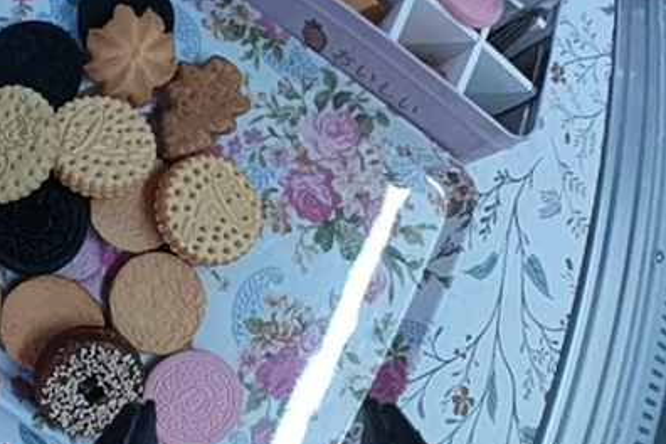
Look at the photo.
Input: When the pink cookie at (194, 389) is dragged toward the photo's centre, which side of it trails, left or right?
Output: Left.
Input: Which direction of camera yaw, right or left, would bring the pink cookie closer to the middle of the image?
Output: Left.
